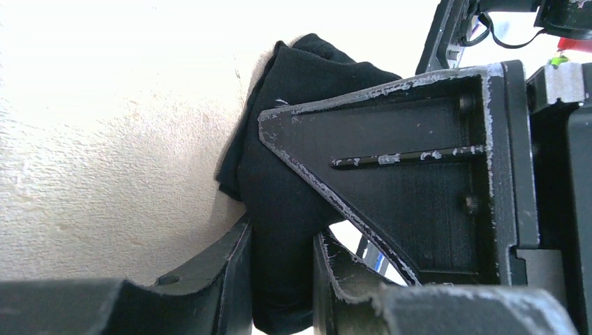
Q1. How much greater is the camera distance to the black underwear near x=279, y=202 than to the point at x=149, y=317?
A1. approximately 77 mm

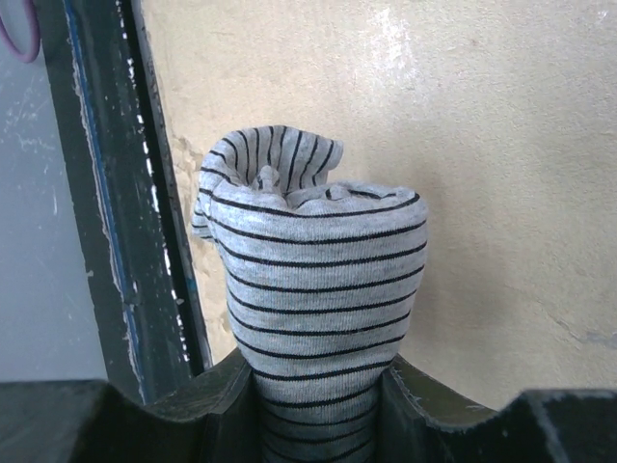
Q2. How much greater is the camera distance to the point at x=154, y=102 than to the grey striped underwear near x=324, y=289?
A2. approximately 201 mm

